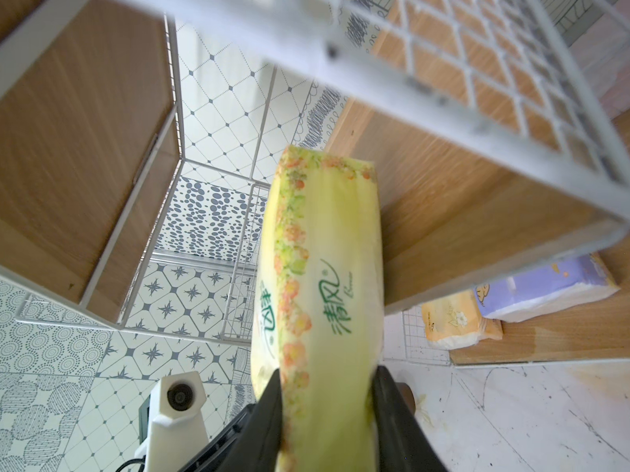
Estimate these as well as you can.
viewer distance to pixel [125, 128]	7.3 inches
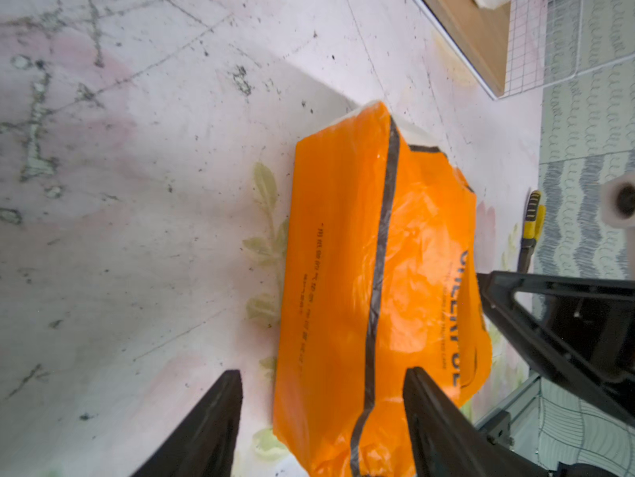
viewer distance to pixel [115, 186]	4.3 inches
